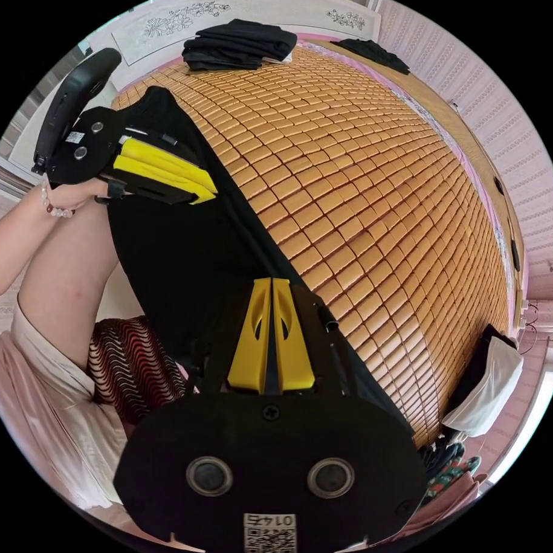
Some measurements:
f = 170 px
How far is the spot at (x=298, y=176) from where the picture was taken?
about 19.9 cm

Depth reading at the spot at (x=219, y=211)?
about 18.6 cm

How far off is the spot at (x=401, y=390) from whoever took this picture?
about 18.3 cm

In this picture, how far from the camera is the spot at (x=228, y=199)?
about 18.6 cm

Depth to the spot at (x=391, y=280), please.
about 19.5 cm

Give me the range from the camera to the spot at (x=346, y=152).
about 21.4 cm

